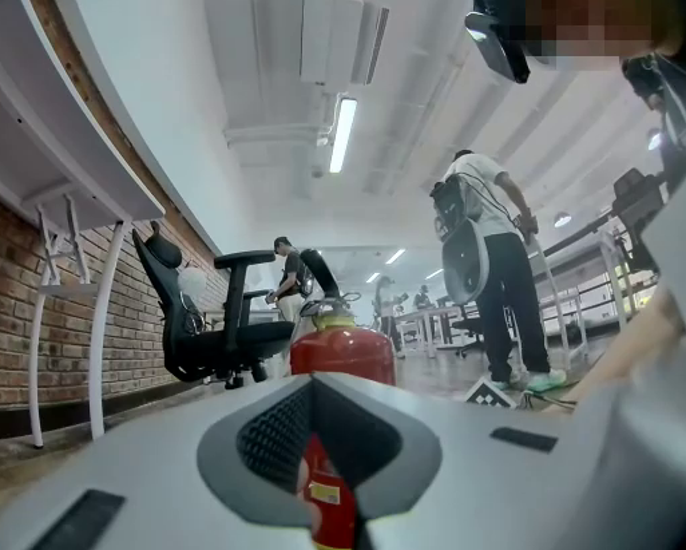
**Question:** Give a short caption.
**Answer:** A gripper reaches a red fire extinguisher in a busy workspace.

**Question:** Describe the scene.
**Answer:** A gripper-mounted camera looks across a bright indoor workspace with a brick wall, white tables and black office chairs. A red fire extinguisher is right in front of the gripper. Several people are standing around the room, including one in a white shirt wearing a backpack.

**Question:** Find the distance between the spot at pixel 232,233 and the camera.
**Answer:** The camera is 2.23 m from the spot at pixel 232,233.

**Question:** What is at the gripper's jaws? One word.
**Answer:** Extinguisher

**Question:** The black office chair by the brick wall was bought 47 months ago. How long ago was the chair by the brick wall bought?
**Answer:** 47 months ago

